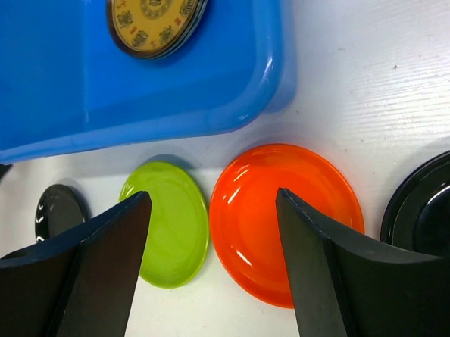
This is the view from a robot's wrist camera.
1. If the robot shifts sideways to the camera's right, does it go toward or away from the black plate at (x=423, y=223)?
Toward.
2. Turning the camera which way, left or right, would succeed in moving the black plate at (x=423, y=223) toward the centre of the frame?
Right.
